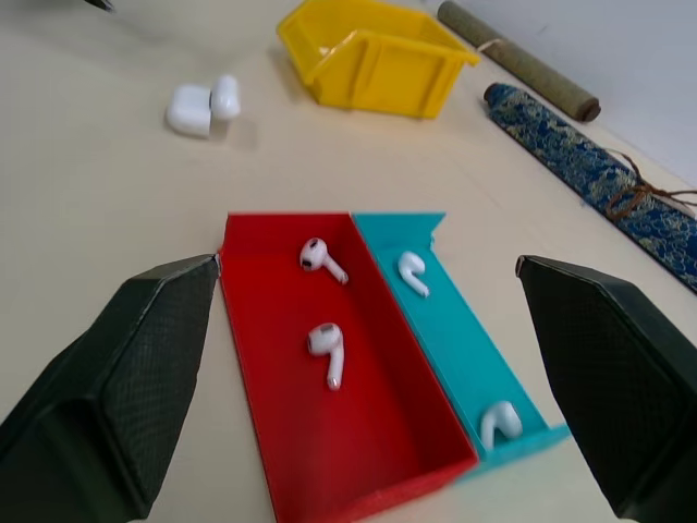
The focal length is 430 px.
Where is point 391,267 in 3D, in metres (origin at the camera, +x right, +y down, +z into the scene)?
(0.033, 0.005, 0.291)

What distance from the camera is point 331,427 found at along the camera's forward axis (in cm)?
19.4

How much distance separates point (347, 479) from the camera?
18.0 centimetres

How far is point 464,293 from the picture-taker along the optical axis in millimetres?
291

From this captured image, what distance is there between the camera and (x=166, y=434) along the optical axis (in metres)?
0.07

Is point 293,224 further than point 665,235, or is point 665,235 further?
point 665,235

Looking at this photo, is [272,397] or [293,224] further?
[293,224]

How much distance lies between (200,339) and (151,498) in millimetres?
31

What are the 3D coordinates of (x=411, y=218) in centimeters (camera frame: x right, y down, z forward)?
(4.7, -2.9, 29.4)

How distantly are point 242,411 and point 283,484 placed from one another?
1.38 inches

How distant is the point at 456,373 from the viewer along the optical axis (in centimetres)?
24.2

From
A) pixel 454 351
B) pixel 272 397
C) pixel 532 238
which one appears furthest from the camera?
pixel 532 238

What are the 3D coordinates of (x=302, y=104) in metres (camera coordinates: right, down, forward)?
(-0.040, -0.153, 0.420)

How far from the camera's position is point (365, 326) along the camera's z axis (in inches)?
9.59

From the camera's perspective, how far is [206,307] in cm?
9.4

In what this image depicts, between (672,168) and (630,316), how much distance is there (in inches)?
29.01

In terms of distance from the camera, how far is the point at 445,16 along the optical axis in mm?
836

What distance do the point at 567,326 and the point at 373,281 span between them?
6.64 inches

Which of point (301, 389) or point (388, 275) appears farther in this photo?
point (388, 275)

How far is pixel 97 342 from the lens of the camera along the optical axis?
0.06 meters

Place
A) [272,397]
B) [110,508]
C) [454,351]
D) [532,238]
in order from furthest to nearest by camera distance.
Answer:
[532,238]
[454,351]
[272,397]
[110,508]

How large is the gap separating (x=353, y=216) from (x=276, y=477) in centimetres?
15.6

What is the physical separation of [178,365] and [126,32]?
17.88 inches
